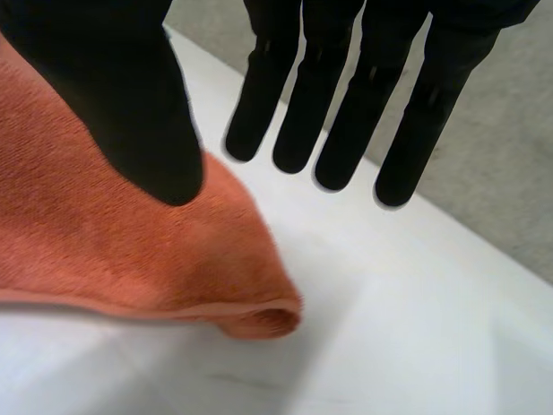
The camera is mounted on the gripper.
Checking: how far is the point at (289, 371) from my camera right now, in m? Roughly 0.197 m
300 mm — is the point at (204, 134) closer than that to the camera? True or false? False
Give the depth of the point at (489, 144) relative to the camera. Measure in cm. Roughly 53.4 cm
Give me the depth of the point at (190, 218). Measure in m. Roughly 0.209 m
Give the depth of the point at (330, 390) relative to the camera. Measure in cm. Roughly 19.8 cm
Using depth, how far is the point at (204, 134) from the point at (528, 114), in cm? Roughly 45.7 cm
